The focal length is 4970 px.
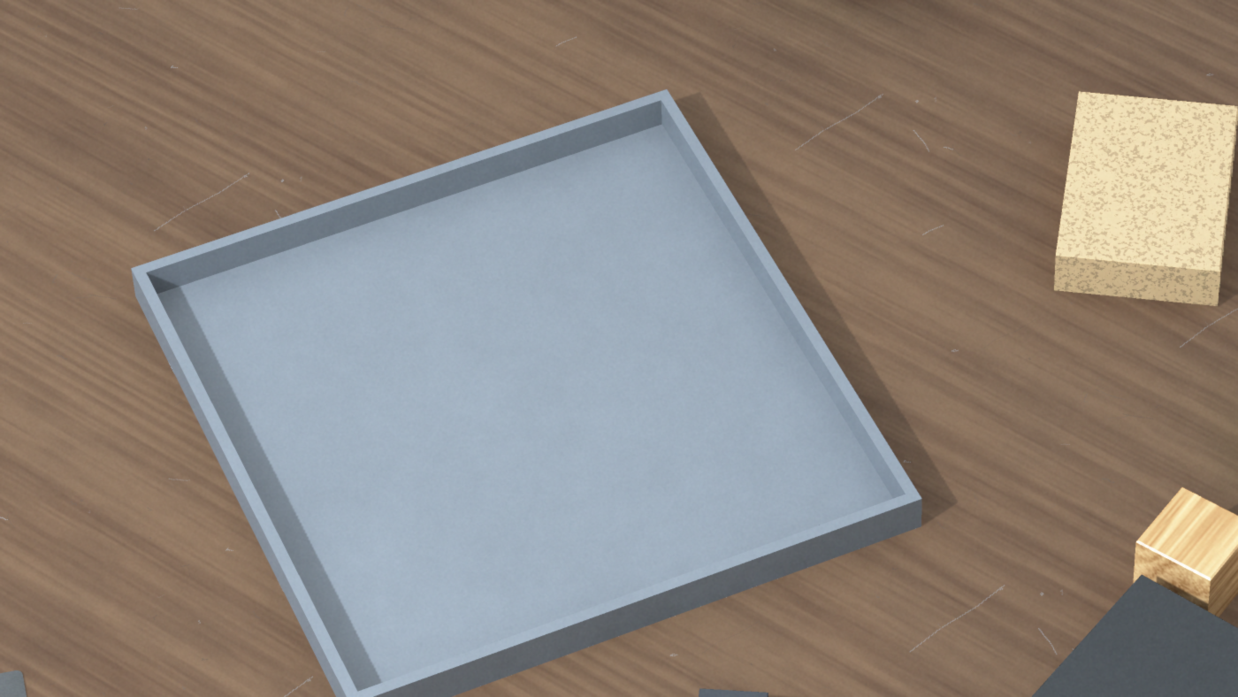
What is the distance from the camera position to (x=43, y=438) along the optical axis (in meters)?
2.425

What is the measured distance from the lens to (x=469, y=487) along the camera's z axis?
2391 mm

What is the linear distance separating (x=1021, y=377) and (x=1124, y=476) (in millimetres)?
79

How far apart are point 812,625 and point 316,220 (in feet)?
1.145

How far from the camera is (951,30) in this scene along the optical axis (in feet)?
8.495

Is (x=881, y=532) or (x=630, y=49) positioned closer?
(x=881, y=532)

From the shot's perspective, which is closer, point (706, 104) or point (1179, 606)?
point (1179, 606)

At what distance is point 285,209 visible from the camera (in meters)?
2.521

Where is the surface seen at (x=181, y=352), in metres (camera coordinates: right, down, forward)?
(-0.214, 0.002, 2.431)

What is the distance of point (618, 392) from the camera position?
2428mm

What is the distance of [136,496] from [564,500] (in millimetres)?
207

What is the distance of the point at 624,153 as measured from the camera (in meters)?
2.534

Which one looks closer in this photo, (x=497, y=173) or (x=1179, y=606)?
(x=1179, y=606)

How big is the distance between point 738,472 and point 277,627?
0.772ft

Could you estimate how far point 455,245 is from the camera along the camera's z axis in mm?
2496

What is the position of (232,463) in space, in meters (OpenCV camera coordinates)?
(-0.186, 0.055, 2.383)

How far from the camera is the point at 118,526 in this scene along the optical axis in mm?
2386

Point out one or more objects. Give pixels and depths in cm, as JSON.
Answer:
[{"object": "cube", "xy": [1192, 551], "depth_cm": 230.2}, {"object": "box", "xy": [1146, 199], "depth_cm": 246.8}]
